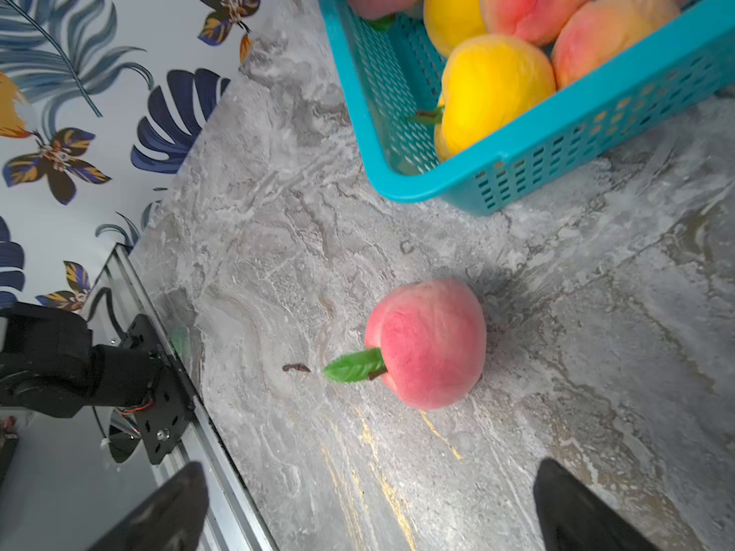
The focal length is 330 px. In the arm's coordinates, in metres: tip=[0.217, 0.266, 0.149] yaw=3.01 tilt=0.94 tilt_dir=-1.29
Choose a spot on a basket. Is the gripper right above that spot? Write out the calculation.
Basket: pixel (704, 33)
Spot straight below the gripper: (482, 454)
Gap right in the picture ≈ 0.116 m
Gap up in the picture ≈ 0.138 m
Picture right, in the arm's axes = (cos(yaw), sin(yaw)) = (cos(3.01), sin(3.01)) = (-0.991, 0.131)
Picture up, in the arm's axes = (-sin(yaw), cos(yaw)) = (-0.131, -0.991)
Move = gap right * picture right + gap up * picture up = 0.116 * (-0.991, 0.131) + 0.138 * (-0.131, -0.991) = (-0.133, -0.122) m
New position = tip + move = (0.217, 0.266) + (-0.133, -0.122) = (0.084, 0.144) m
Length of the move = sqrt((-0.133)^2 + (-0.122)^2) = 0.180 m
Lined up (within 0.02 m)? 0.180 >= 0.02, so no
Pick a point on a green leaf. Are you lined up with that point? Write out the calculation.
Green leaf: pixel (350, 368)
Spot straight below the gripper: (482, 454)
Gap right in the picture ≈ -0.057 m
Gap up in the picture ≈ 0.045 m
Picture right, in the arm's axes = (cos(yaw), sin(yaw)) = (cos(3.01), sin(3.01)) = (-0.991, 0.131)
Picture up, in the arm's axes = (-sin(yaw), cos(yaw)) = (-0.131, -0.991)
Move = gap right * picture right + gap up * picture up = -0.057 * (-0.991, 0.131) + 0.045 * (-0.131, -0.991) = (0.051, -0.052) m
New position = tip + move = (0.217, 0.266) + (0.051, -0.052) = (0.268, 0.214) m
Length of the move = sqrt(0.051^2 + (-0.052)^2) = 0.073 m
Lined up (within 0.02 m)? 0.073 >= 0.02, so no
